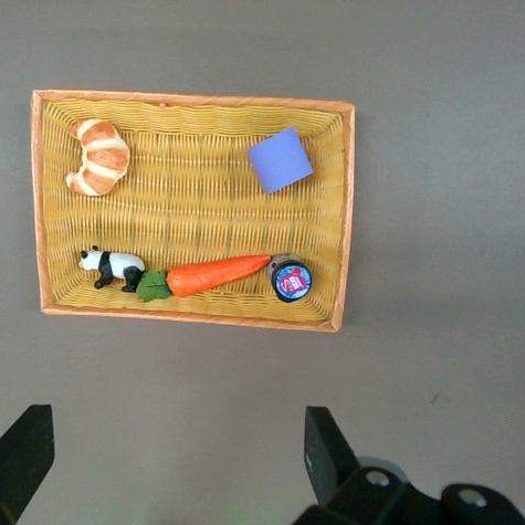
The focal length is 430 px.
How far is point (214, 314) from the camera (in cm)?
56.6
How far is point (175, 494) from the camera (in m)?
0.67
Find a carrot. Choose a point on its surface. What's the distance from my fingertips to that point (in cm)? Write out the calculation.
Where the fingertips would meet: pixel (178, 431), depth ≈ 16.4 cm
Carrot: pixel (193, 279), depth ≈ 57.9 cm
Forward = object depth − fingertip depth = 57.9 − 16.4 = 41.5 cm
Right of the fingertips ≈ -0.6 cm
Down from the fingertips ≈ -5.0 cm
Total distance = √(forward² + right² + down²) = √(41.5² + (-0.6)² + (-5.0)²) = 41.8 cm
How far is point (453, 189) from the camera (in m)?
0.58
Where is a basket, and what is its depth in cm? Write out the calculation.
Location: (191, 203)
Opposite edges: (35, 204), (351, 216)
Size in pixels = √((351 − 35)² + (216 − 204)²) = 316 px
Actual size ≈ 39.9 cm
Depth = focal length × actual size / size in pixels = 430 × 39.9 / 316 = 54.3 cm
